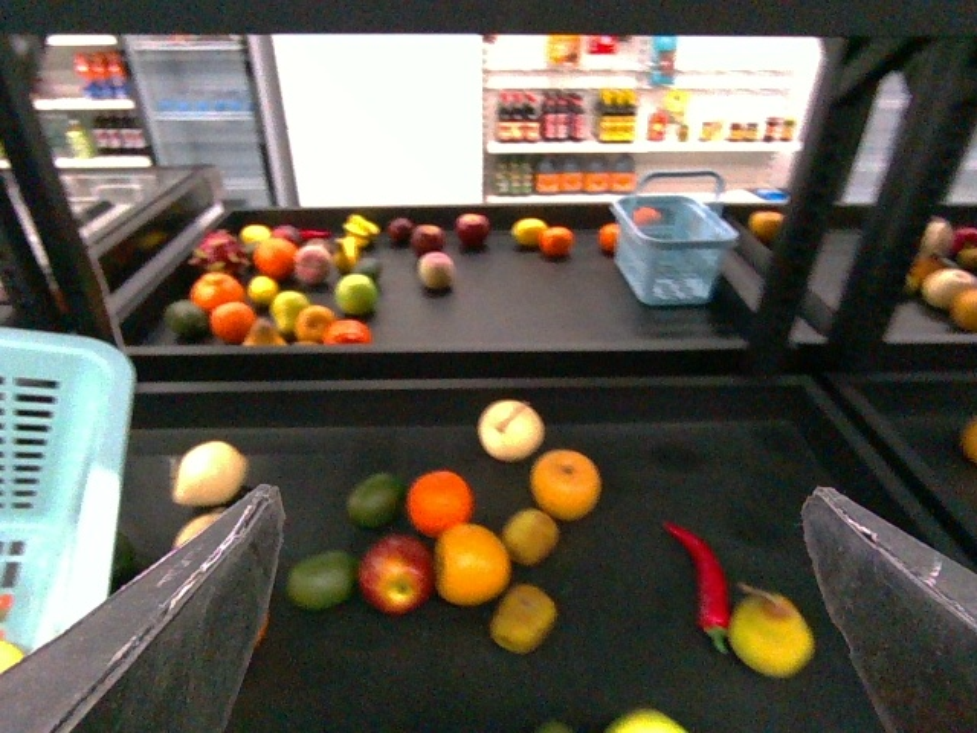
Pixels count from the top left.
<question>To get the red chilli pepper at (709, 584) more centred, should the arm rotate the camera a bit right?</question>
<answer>yes</answer>
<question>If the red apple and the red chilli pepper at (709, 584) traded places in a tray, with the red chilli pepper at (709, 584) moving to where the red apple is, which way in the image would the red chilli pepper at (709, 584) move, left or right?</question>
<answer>left</answer>
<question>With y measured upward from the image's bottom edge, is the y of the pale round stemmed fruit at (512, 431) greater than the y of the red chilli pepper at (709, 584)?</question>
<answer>yes</answer>
